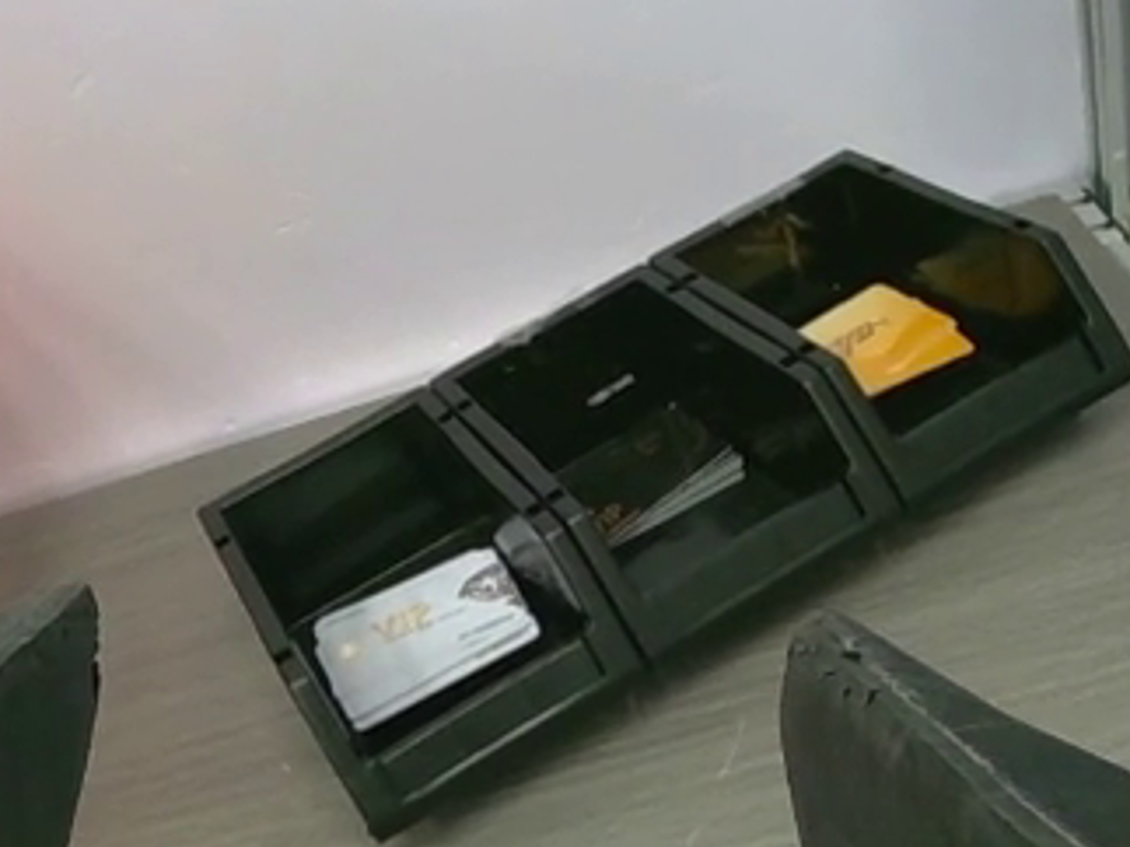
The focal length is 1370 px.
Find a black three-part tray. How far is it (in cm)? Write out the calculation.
Position in the image: (463, 467)
Edge pixels: (285, 679), (1043, 228)
Apparent span = √((1043 - 285)² + (679 - 228)²) = 882 px
True span ≈ 36.1 cm
Distance from the camera = focal length · true span / apparent span = 1370 · 36.1 / 882 = 56.1 cm
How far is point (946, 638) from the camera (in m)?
0.512
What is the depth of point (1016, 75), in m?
0.725
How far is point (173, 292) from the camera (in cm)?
79.2
